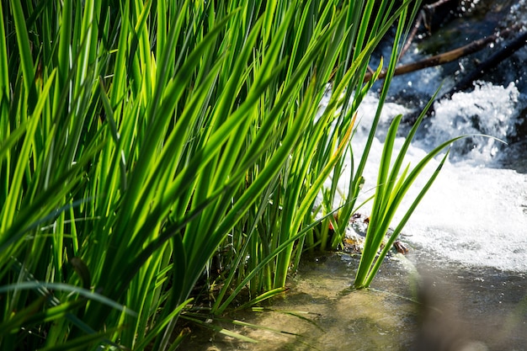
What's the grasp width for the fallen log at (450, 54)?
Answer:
About 3.5 cm.
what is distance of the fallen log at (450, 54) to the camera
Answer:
About 341.9 cm.
